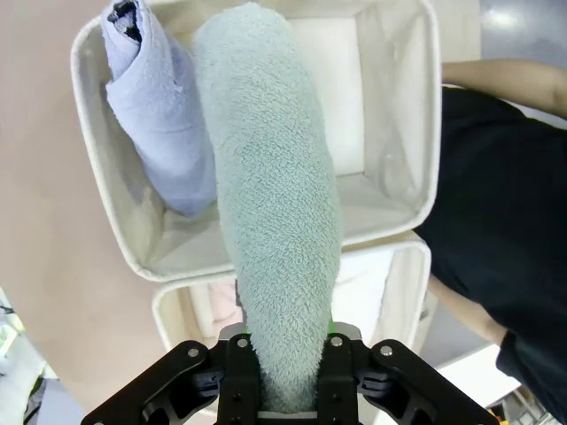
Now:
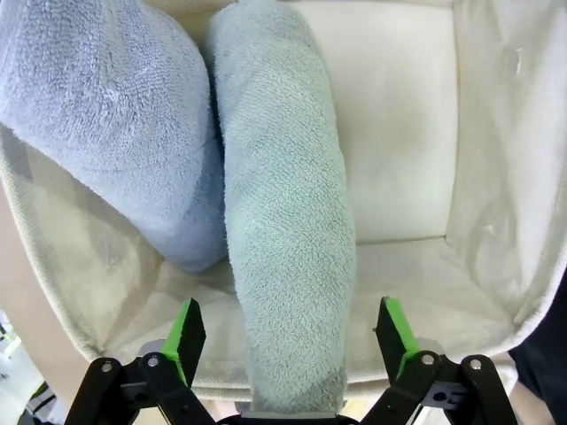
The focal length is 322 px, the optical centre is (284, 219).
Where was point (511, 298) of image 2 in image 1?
[411, 198]
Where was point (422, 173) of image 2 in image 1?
[341, 129]
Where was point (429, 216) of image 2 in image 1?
[350, 159]
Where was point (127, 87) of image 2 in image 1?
[181, 84]
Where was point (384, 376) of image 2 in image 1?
hidden
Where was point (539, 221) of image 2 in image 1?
[416, 143]
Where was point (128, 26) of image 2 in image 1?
[175, 48]
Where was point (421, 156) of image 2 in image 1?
[339, 118]
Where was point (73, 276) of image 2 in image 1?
[124, 212]
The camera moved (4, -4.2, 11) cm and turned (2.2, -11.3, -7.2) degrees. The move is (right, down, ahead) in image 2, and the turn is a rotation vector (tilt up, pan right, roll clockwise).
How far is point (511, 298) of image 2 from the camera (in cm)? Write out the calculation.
Same point in image 1: (411, 198)
Lens distortion: too large to triangulate
Depth ~ 16.5 cm
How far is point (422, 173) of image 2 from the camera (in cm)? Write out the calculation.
Same point in image 1: (341, 129)
Lens distortion: too large to triangulate
Depth ~ 24.2 cm
